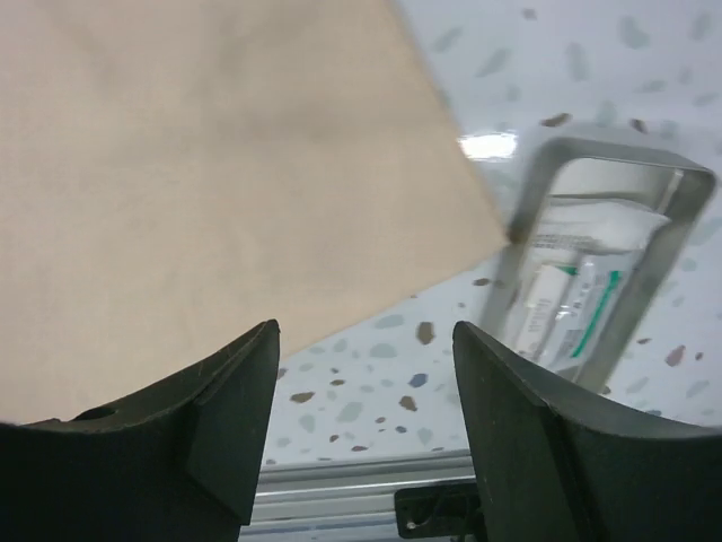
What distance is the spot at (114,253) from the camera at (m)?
0.266 meters, roughly.
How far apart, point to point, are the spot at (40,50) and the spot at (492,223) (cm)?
That's roughly 24.3 centimeters.
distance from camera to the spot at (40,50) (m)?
It's 0.207 meters away.
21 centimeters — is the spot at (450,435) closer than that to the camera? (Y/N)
N
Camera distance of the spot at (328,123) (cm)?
Estimated at 22.7 centimeters.
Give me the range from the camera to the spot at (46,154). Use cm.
The depth is 23.3 centimeters.
